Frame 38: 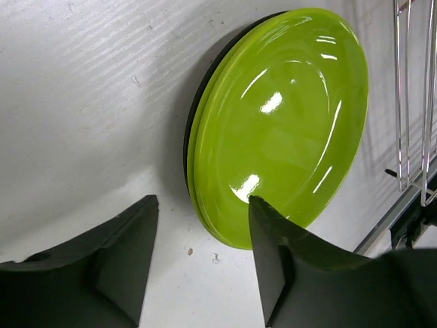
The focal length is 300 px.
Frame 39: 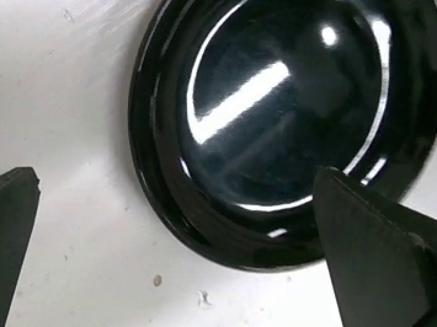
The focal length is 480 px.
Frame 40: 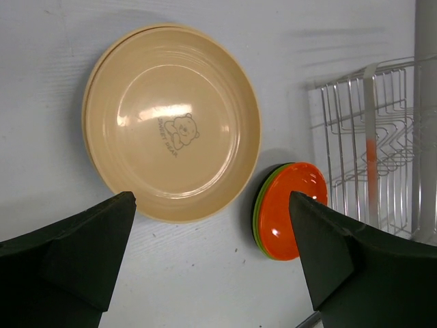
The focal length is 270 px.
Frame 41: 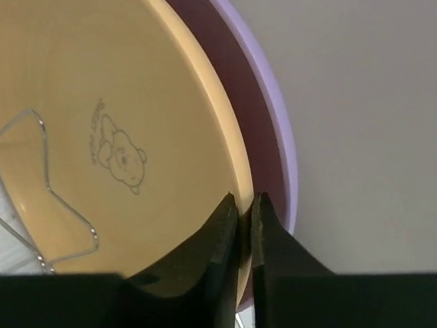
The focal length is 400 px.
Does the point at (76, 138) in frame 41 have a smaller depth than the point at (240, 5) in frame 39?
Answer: No
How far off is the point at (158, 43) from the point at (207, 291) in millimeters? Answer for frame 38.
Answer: Approximately 183 mm
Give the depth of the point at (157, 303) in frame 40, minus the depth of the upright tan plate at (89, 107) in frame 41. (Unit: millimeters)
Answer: 134 mm
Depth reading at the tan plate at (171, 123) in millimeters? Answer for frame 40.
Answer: Approximately 304 mm
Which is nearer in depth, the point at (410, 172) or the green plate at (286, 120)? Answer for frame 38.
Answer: The green plate at (286, 120)
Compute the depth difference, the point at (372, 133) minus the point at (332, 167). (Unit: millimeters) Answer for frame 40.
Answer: Approximately -133 mm
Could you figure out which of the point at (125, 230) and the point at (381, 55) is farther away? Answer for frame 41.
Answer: The point at (381, 55)
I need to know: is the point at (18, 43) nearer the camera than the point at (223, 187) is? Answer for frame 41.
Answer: No
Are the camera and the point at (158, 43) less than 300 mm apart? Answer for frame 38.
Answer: Yes
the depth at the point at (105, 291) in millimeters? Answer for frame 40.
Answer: Approximately 112 mm
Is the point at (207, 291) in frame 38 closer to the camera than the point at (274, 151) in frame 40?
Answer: Yes
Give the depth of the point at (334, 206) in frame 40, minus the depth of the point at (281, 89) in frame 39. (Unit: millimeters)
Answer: 314 mm
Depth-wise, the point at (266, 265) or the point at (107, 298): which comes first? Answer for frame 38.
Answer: The point at (107, 298)
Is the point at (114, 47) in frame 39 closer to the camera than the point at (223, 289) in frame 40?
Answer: Yes
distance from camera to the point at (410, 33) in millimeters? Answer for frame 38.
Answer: Approximately 268 mm
